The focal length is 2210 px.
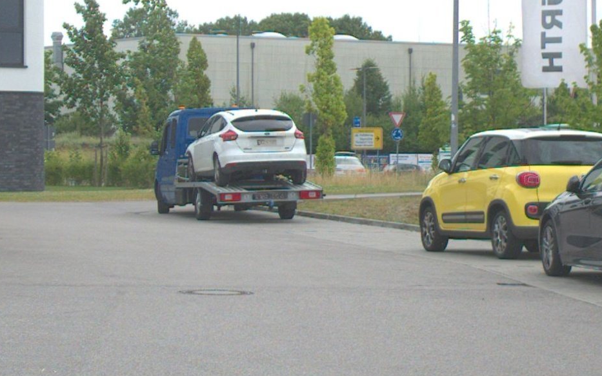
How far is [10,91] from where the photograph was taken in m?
62.8

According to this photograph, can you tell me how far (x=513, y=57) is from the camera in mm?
46447

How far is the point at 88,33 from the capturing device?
73.4m

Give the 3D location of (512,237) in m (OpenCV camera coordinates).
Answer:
(2.68, 0.63, 28.17)

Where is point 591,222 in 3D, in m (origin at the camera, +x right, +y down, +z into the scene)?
(3.05, 0.35, 23.32)

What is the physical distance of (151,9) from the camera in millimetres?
67466

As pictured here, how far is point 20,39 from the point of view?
63.2 metres

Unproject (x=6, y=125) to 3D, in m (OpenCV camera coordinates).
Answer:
(-8.39, -1.77, 62.83)

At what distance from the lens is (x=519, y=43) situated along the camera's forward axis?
154 feet

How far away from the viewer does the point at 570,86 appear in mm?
44646

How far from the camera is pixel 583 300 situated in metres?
20.5

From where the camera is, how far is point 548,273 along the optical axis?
24.9m

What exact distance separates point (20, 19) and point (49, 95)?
234 cm
